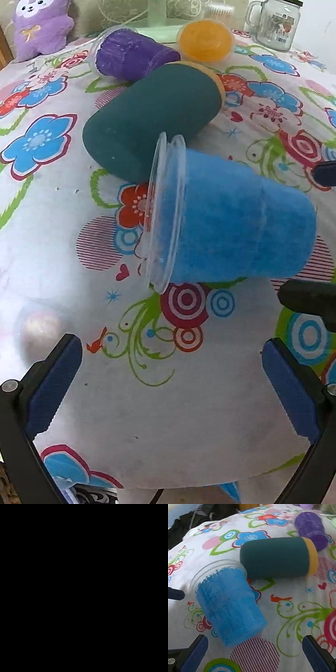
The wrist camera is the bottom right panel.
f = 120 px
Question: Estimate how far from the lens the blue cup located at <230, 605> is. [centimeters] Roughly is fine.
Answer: 11 cm, roughly.

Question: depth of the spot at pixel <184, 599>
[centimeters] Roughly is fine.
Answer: The depth is 20 cm.

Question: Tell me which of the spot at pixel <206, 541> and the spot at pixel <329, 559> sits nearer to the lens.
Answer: Looks like the spot at pixel <329, 559>.

